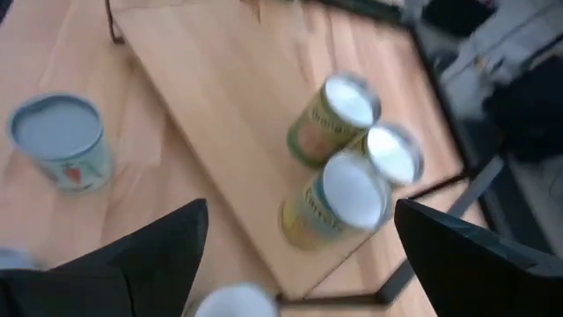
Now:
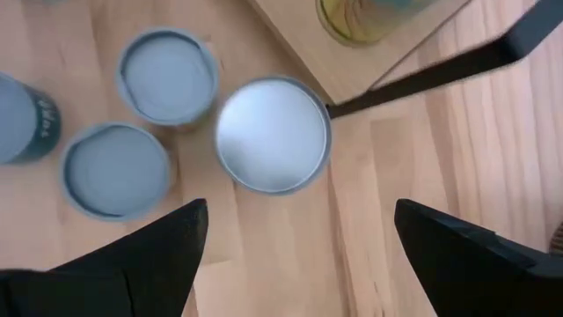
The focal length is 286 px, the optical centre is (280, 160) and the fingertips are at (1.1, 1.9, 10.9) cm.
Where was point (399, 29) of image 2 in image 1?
[337, 240]
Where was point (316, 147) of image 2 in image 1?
out of view
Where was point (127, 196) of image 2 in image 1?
out of view
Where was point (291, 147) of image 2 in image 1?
out of view
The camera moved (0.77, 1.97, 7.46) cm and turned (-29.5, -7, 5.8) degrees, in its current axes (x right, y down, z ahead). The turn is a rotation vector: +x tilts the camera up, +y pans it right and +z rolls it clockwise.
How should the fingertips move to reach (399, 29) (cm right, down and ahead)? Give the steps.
Same point in image 1: (337, 240)
Lens distortion: small
Without the rotation = (337, 240) rotated by (29.5, 7, -5.8) degrees = (375, 81)
Disparity in y = 81 - 29 = 52 px
Pixels from centre = 81 - 160 = -79 px
Depth = (focal length × move down - pixels from centre × move ahead) / disparity = (286 × 1.97 - (-79) × 7.46) / 52 = (563.42 - (-589.34)) / 52 = 1152.76 / 52 = 22.2 cm
Right of the camera ≈ 9.4 cm
Down from the camera ≈ -10.2 cm
From the fingertips = (right, down, depth) - fingertips = (9.4, -10.2, 22.2) - (1.1, 1.9, 10.9) = (8.3, -12.1, 11.3) cm
If I closed now, would that point be between the fingertips? no
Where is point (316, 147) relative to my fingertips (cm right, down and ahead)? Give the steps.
Same point in image 1: out of view, so can't triangulate
Estimated depth ≈ 15.6 cm
Right of the camera = (x - centre x) × depth / focal length = (316 - 280) × 15.6 / 286 = 2.0 cm
Down from the camera = (y - centre y) × depth / focal length = (147 - 160) × 15.6 / 286 = -0.7 cm
From the fingertips = (right, down, depth) - fingertips = (2.0, -0.7, 15.6) - (1.1, 1.9, 10.9) = (0.9, -2.6, 4.7) cm
If I closed now, would that point be between the fingertips? no
